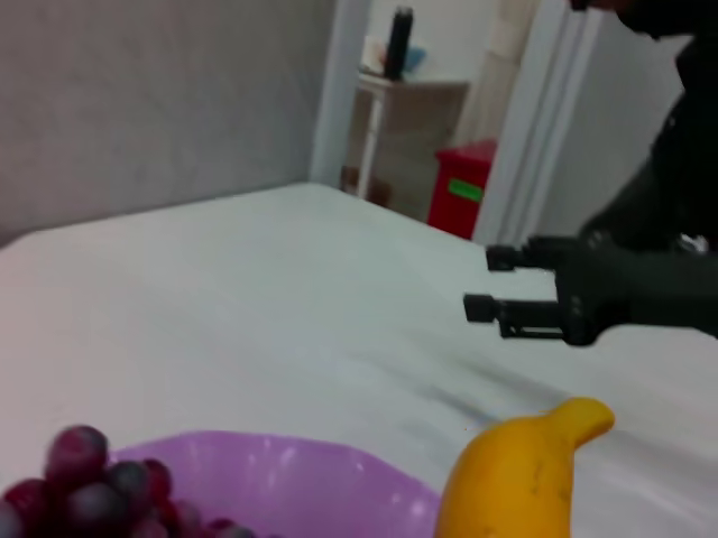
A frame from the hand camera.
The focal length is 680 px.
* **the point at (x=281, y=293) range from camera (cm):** 55.3
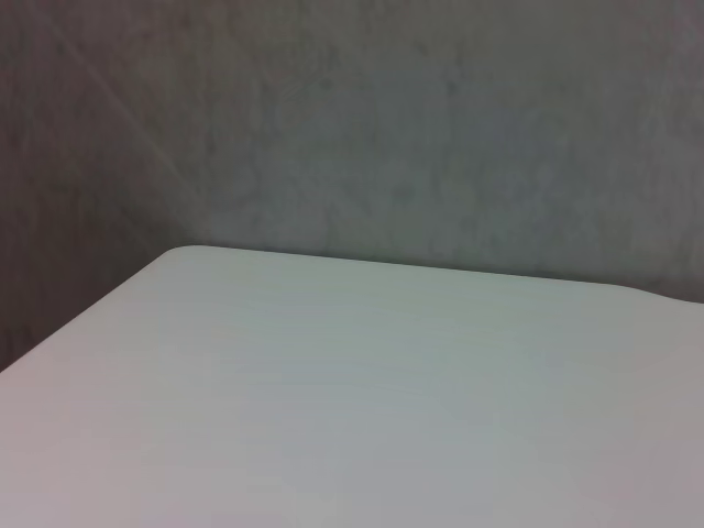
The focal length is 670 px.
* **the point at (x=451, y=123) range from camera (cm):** 52.6
